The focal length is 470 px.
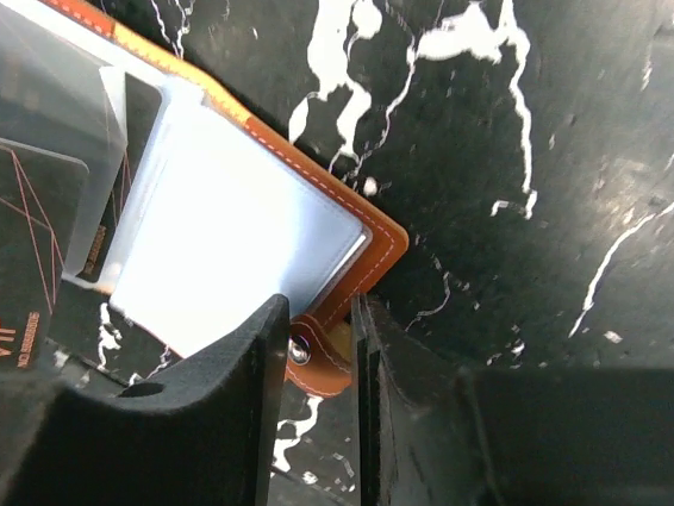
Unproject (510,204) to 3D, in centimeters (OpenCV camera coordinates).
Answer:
(4.5, -1.3, 12.1)

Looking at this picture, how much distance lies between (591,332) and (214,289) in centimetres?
11.7

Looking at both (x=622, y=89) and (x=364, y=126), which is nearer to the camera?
(x=622, y=89)

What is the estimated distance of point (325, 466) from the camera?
0.201m

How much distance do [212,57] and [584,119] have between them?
9.8 centimetres

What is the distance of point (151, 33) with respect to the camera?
13.4cm

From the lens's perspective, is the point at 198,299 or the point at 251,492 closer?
the point at 251,492

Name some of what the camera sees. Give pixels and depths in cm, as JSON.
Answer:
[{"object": "black VIP card", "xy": [11, 269], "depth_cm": 13.3}]

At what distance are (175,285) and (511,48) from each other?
0.417 feet

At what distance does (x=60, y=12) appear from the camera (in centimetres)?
11.9

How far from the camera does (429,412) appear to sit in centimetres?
4.3

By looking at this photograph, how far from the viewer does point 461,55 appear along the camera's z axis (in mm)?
109

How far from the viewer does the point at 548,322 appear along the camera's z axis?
0.133 meters

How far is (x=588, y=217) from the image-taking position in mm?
116

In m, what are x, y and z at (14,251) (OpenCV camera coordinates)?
(-0.090, 0.000, 0.131)

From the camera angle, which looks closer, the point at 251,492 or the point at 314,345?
the point at 251,492

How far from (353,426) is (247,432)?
112mm

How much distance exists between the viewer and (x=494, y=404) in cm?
3.3
